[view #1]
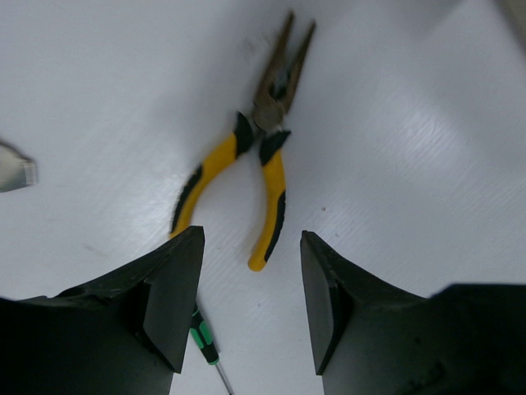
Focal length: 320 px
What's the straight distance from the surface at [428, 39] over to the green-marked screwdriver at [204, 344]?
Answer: ~259 mm
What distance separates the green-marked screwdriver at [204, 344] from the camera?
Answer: ~239 mm
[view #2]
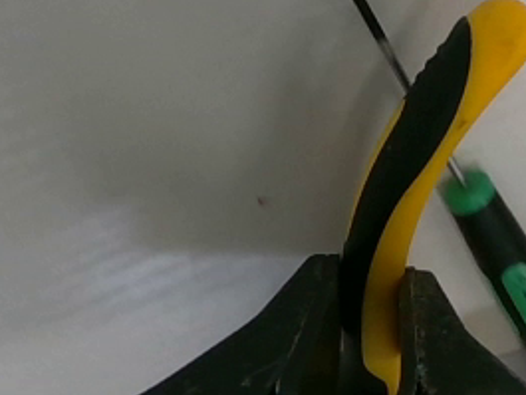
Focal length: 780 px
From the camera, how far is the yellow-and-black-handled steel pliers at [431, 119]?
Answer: ~124 mm
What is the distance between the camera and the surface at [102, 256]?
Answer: ~150 mm
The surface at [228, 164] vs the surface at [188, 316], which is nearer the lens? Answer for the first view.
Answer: The surface at [188, 316]
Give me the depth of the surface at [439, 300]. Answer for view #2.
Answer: ~118 mm
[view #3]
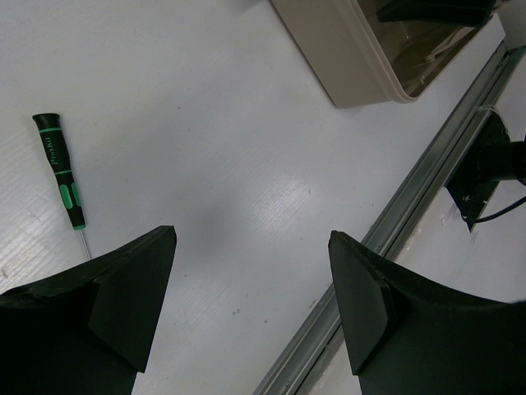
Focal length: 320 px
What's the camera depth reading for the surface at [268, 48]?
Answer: ~367 mm
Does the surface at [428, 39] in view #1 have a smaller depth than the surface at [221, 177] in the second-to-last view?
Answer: No
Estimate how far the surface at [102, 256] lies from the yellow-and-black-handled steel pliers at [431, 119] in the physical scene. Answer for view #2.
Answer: ~66 mm
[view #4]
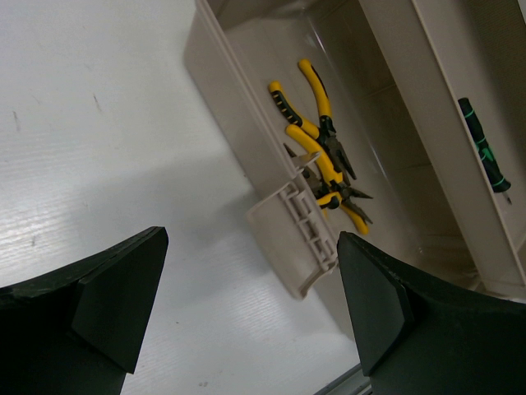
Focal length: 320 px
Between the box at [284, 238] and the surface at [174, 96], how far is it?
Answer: ~186 mm
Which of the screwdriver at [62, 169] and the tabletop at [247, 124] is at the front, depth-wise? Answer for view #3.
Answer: The screwdriver
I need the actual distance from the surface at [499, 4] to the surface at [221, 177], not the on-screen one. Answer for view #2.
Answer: ~58 mm
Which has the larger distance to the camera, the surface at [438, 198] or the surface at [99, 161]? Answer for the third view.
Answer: The surface at [438, 198]
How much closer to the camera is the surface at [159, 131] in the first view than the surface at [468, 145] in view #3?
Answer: 334 mm
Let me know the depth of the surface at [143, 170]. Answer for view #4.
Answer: ~310 mm
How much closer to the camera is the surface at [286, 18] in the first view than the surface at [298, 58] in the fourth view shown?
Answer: 190 mm
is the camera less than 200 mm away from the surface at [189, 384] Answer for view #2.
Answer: Yes
